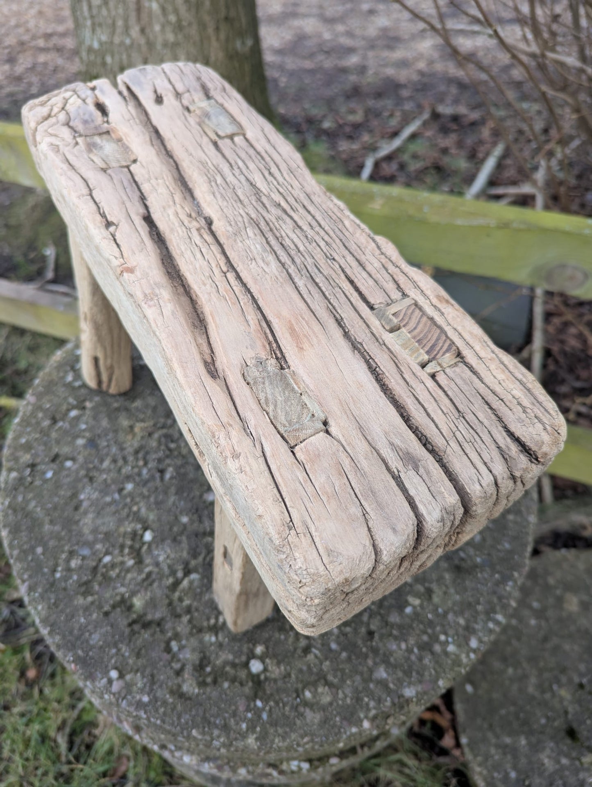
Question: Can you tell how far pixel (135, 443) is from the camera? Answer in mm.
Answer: 599 millimetres

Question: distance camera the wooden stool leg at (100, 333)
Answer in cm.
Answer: 56.8 centimetres

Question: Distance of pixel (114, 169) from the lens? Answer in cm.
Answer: 43.5 centimetres

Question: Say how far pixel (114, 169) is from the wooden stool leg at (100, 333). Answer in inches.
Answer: 6.5 inches

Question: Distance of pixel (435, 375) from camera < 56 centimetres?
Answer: yes

